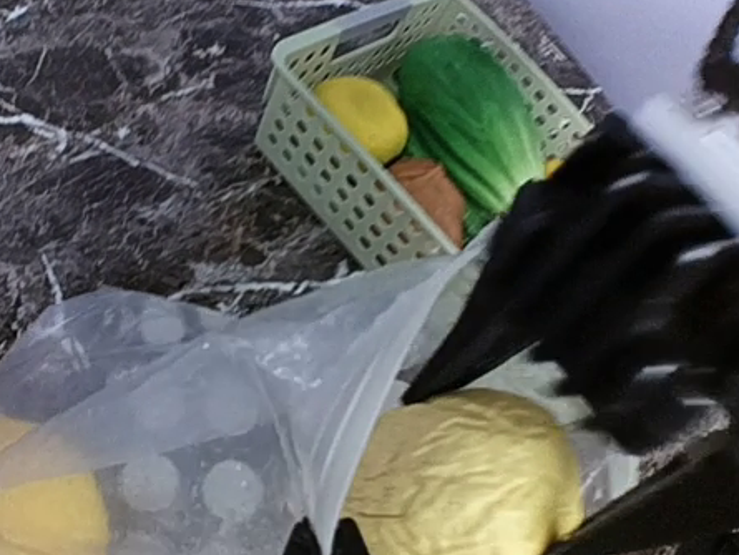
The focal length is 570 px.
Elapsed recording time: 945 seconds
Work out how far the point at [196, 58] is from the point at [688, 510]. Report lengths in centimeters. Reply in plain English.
My estimate is 40.0 centimeters.
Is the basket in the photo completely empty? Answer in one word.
No
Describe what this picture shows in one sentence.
A black robotic gripper works near a translucent plastic bag and a crinkly gold item, beside a pale green basket of produce-like items on a dark marbled surface.
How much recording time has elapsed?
945 seconds
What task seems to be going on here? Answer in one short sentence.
A robot seems to be handling items with a plastic bag, perhaps packing or unpacking them.
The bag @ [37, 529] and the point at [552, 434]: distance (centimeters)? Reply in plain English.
It's about 19.3 centimeters.
